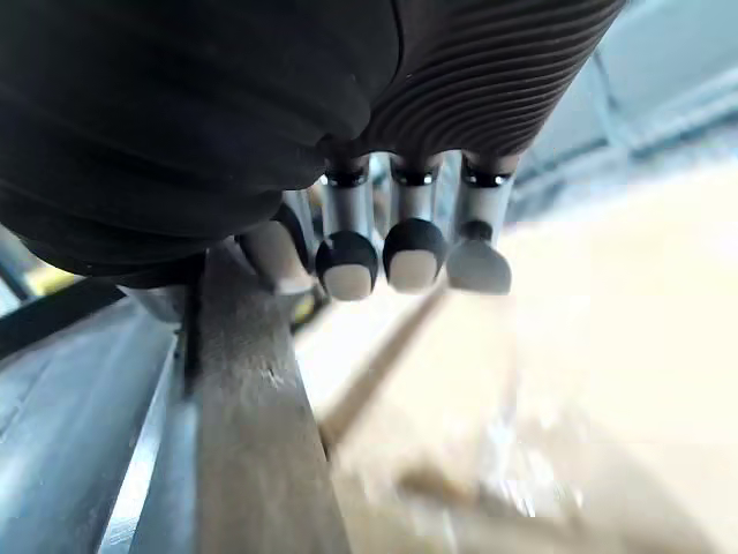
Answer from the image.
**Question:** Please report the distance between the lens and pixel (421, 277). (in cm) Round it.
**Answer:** 12

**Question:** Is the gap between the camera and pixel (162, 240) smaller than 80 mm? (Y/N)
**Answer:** Y

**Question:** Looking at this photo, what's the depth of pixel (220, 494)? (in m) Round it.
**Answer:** 0.06

